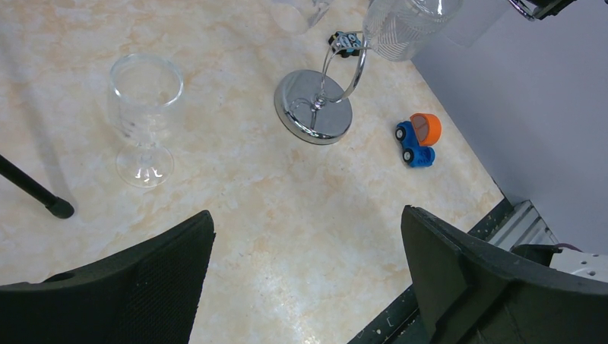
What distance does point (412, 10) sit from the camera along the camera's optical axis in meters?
0.279

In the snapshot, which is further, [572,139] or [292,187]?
[572,139]

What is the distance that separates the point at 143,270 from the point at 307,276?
0.400 meters

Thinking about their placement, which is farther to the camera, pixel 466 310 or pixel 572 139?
pixel 572 139

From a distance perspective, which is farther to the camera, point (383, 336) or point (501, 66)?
point (501, 66)

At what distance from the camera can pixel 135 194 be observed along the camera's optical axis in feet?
1.360

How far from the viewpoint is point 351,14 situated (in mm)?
760

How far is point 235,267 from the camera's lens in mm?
428

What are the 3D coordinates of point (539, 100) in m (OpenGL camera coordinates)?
(0.490, 0.149, -0.667)

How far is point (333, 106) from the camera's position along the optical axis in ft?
1.924

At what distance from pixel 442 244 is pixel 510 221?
72.5 cm

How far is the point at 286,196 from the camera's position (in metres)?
0.502

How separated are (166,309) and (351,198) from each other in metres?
0.466

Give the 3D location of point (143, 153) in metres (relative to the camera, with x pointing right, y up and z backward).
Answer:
(-0.213, 0.025, -0.439)

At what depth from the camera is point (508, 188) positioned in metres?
0.779

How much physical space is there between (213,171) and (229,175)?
0.024 m

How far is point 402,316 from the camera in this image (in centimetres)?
50.4

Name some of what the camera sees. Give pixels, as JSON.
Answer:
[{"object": "wine glass", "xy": [145, 105]}]
